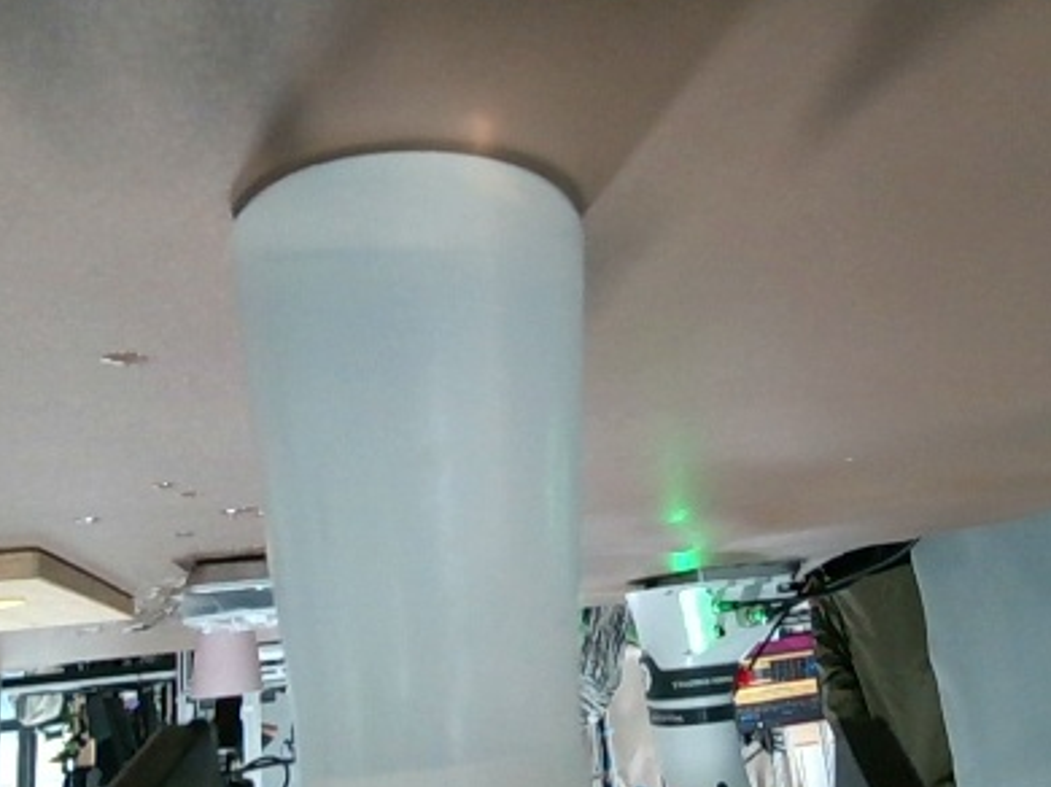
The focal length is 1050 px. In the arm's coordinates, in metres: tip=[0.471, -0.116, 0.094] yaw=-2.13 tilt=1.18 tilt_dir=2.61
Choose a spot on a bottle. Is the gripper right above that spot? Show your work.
Bottle: pixel (416, 561)
Going straight down, the gripper lands at: (530, 731)
Offset right in the image ≈ -0.017 m
Offset up in the image ≈ 0.002 m
Image right, in the arm's axes = (cos(yaw), sin(yaw)) = (cos(-2.13), sin(-2.13)) = (-0.531, -0.848)
Image up, in the arm's axes = (-sin(yaw), cos(yaw)) = (0.848, -0.531)
Move = offset right · image right + offset up · image up = -0.017 · (-0.531, -0.848) + 0.002 · (0.848, -0.531) = (0.011, 0.013) m
Target = tip + move = (0.471, -0.116) + (0.011, 0.013) = (0.482, -0.103) m
Distance to move = √(0.011² + 0.013²) = 0.017 m
Lined up (within 0.02 m)? 0.017 < 0.02, so yes
